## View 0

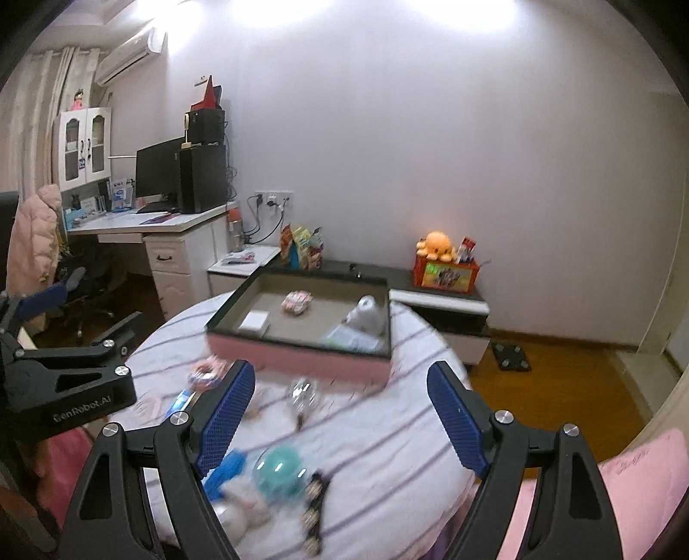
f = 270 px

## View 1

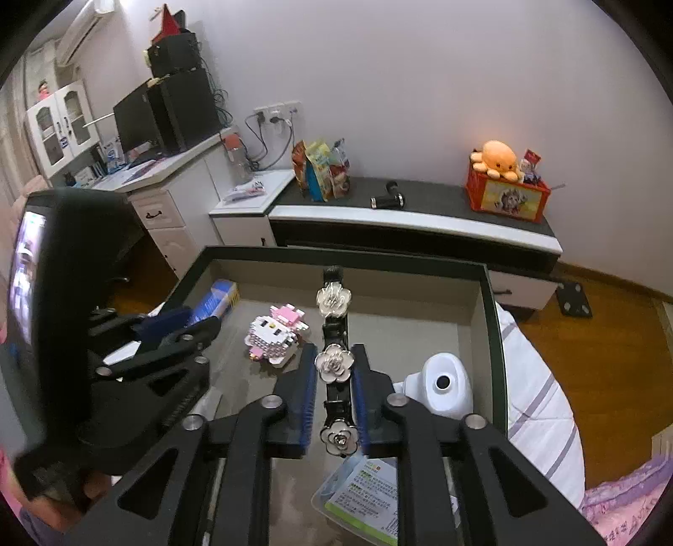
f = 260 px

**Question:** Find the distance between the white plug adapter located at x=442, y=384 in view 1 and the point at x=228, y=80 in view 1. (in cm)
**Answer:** The distance is about 139 centimetres.

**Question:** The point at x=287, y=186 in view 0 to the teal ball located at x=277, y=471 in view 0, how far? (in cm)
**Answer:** Approximately 146 centimetres.

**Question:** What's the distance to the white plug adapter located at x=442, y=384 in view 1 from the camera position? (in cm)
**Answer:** About 14 centimetres.

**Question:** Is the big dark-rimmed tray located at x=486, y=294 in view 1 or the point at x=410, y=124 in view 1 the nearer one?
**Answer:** the big dark-rimmed tray located at x=486, y=294 in view 1

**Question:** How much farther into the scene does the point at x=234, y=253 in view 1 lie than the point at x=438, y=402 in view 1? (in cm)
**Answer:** It's 12 centimetres deeper.

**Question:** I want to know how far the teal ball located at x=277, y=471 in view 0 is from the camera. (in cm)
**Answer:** It's 22 centimetres away.

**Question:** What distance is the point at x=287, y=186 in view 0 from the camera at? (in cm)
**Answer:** That's 141 centimetres.

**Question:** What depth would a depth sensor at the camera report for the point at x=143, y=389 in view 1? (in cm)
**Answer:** Its depth is about 9 centimetres.

